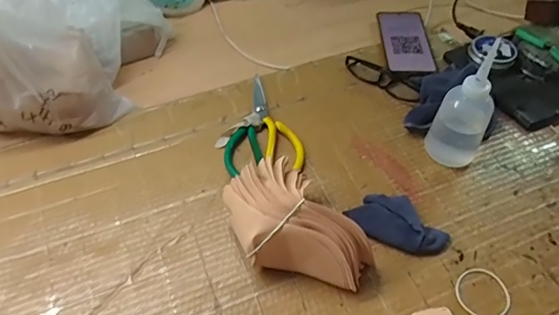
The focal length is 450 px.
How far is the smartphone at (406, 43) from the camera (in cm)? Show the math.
Edge pixels: (399, 11), (413, 72)
Actual span across the view ≈ 10.0 cm
Span in pixels = √((413 − 399)² + (72 − 11)²) = 63 px
Distance from the camera = focal length × actual span ÷ span in pixels = 450 × 10.0 ÷ 63 = 71.4 cm
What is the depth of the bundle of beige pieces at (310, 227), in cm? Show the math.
Edge pixels: (234, 177), (355, 291)
Actual span across the view ≈ 17.5 cm
Span in pixels = √((355 − 234)² + (291 − 177)²) = 166 px
Distance from the camera = focal length × actual span ÷ span in pixels = 450 × 17.5 ÷ 166 = 47.4 cm
